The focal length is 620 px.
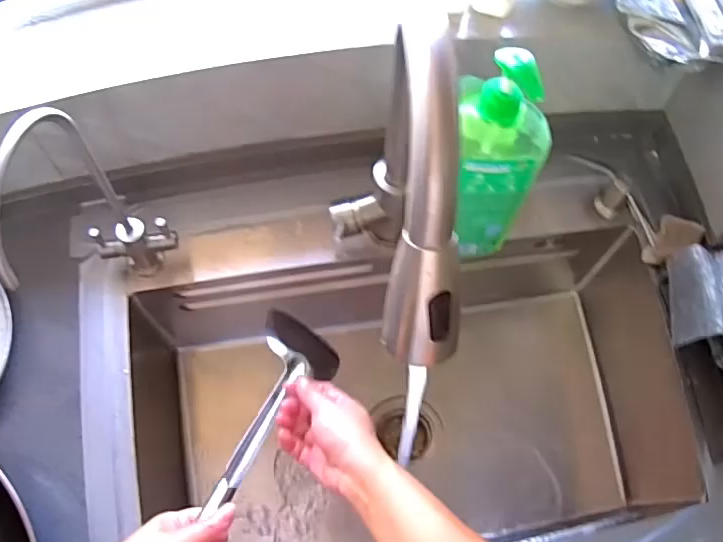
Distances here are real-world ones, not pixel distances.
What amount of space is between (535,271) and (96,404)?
606mm

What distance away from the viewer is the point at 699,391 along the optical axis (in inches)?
24.83

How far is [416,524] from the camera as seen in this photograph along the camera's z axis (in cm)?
41.8

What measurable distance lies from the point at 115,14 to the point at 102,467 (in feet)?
1.677

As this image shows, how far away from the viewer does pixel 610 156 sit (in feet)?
2.552

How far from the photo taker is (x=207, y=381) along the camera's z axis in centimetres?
105.5

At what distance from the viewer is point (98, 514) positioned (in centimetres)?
57.7

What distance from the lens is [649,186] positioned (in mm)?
768

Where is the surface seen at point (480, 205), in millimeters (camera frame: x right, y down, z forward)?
(117, -65, 598)

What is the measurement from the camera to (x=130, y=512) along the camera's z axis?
0.578 meters

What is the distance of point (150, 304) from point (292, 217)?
28.3cm

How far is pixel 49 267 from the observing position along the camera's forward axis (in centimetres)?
68.4

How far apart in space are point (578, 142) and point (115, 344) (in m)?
0.627

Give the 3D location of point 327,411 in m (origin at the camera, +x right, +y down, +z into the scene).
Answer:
(-0.028, 0.119, 0.512)

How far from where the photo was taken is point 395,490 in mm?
440

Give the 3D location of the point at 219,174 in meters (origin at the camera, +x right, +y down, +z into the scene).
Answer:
(-0.165, -0.115, 0.708)
